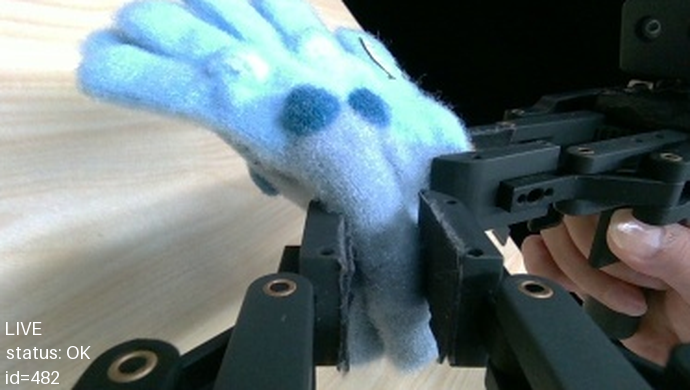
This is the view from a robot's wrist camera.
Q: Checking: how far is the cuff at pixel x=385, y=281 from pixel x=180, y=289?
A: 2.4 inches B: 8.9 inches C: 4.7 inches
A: C
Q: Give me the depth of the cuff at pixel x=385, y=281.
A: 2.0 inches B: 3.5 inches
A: B
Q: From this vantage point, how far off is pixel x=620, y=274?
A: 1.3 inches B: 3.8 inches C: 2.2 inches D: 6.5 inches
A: D
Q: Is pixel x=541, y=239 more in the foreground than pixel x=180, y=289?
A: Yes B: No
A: B
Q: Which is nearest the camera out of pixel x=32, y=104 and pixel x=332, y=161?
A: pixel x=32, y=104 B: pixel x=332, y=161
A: B
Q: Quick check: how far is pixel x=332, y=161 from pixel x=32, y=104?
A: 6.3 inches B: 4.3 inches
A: A
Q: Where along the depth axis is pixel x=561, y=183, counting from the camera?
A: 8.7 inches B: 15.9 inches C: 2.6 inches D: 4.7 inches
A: D
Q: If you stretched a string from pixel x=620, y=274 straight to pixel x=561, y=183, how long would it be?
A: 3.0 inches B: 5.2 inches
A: A
